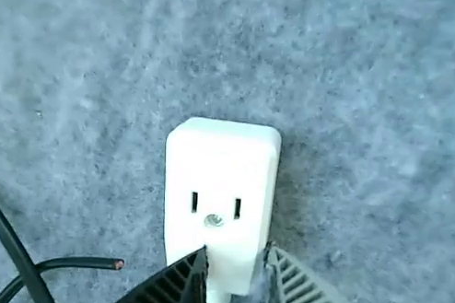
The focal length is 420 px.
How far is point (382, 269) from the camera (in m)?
0.13
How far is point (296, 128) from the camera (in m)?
0.12
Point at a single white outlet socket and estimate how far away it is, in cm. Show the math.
Location: (220, 191)
Opposite edges: (165, 203), (270, 217)
Size in the image = √((270 - 165)² + (217 - 203)²) = 106 px
True size ≈ 3.1 cm
Distance from the camera = focal length × true size / size in the image = 420 × 3.1 / 106 = 12.3 cm
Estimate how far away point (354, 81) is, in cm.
11.6
